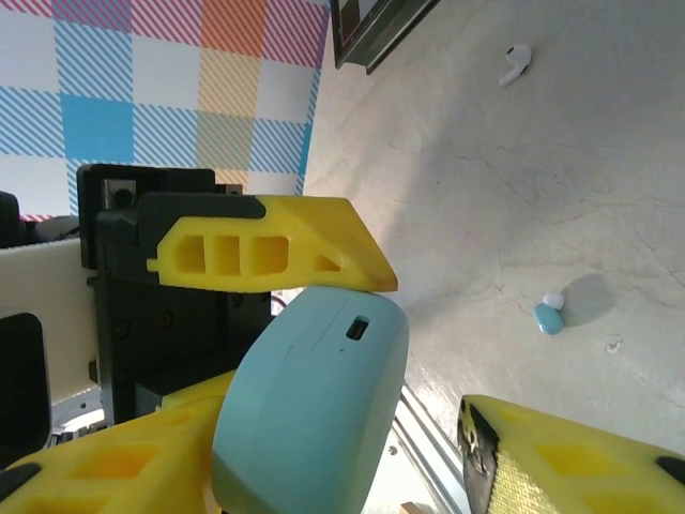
Which is farther from the spot the photo was taken from, the spot at (294, 452) or the spot at (90, 157)? Answer: the spot at (90, 157)
The spot at (96, 285) — depth? Answer: 13.1 centimeters
How far off is the spot at (528, 69) from whoever took this picture? Answer: 28.9 centimeters
